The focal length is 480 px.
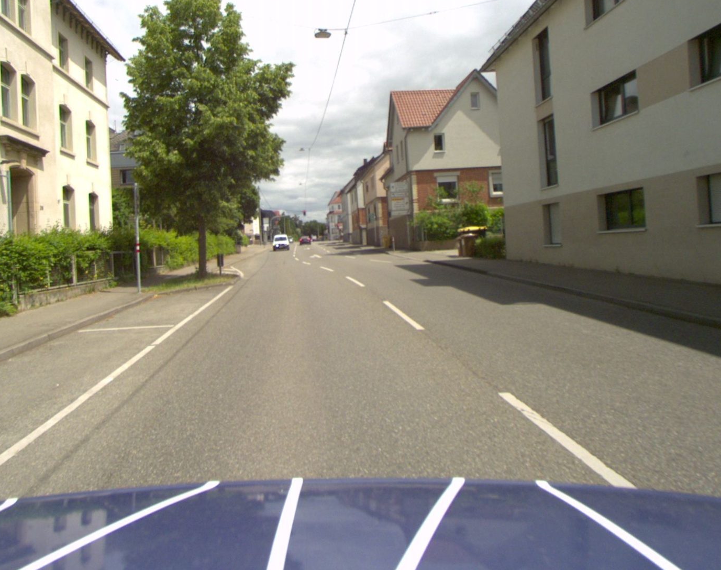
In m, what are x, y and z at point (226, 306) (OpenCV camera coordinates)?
(-3.36, 0.51, 11.43)

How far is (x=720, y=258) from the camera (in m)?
10.4

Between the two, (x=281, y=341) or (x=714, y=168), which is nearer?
(x=281, y=341)

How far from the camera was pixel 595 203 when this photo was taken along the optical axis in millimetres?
14048

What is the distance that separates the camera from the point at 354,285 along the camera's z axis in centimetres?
1401

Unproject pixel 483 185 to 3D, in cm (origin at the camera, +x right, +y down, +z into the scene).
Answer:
(745, -636, 3087)

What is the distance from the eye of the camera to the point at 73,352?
7.17 meters

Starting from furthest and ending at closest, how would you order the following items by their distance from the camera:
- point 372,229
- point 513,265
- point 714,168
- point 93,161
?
point 372,229
point 93,161
point 513,265
point 714,168

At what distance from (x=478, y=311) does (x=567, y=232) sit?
769 centimetres

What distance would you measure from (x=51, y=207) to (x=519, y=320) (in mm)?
18388

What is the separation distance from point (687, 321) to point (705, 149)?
14.8ft

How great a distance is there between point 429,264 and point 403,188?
13.0 meters

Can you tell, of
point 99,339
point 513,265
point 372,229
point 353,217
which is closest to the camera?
point 99,339

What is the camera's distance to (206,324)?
30.0 ft

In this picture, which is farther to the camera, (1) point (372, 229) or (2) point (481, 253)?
(1) point (372, 229)

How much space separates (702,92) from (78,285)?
1580 centimetres

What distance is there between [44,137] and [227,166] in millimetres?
8217

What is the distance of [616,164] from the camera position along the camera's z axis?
13.0 m

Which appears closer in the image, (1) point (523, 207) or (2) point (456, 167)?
(1) point (523, 207)

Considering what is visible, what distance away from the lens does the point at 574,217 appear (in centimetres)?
1510

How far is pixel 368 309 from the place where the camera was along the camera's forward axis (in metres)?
9.89

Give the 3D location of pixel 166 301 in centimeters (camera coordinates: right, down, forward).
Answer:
(-553, 46, 1287)

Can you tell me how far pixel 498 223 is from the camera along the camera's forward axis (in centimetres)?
3173
